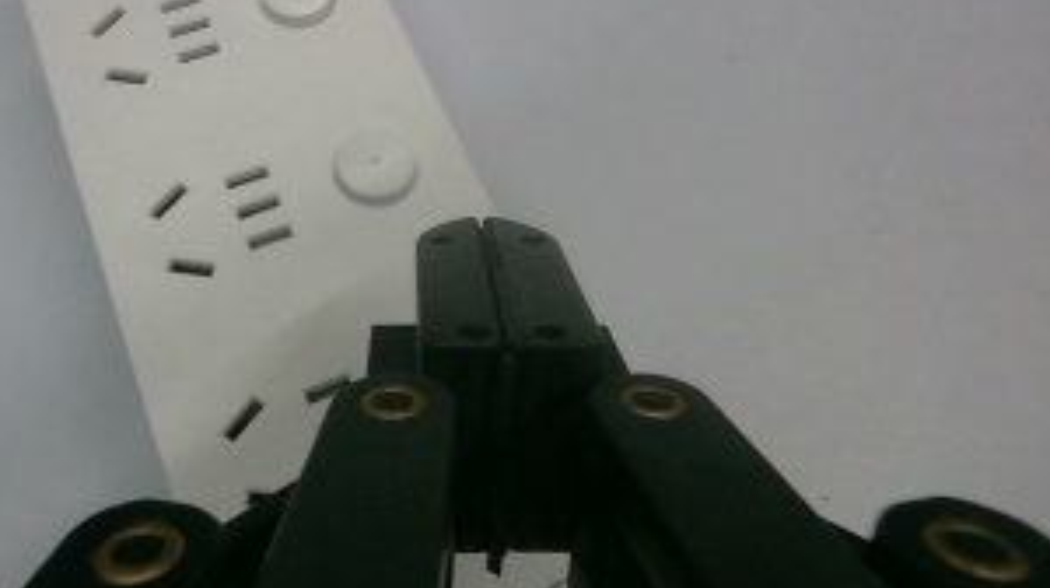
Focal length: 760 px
1. If the photo were cut vertically halfway between the round switch and the strip, would the strip be on the right or left piece?
left
2. Scanning the image like a line of English text, which would you come to first, the strip or the round switch?
the strip
